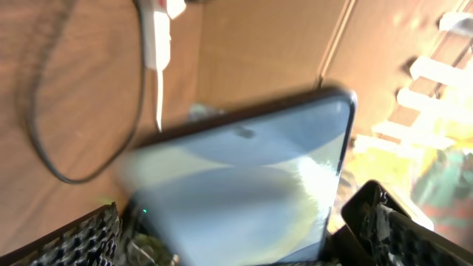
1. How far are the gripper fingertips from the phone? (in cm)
0.6 centimetres
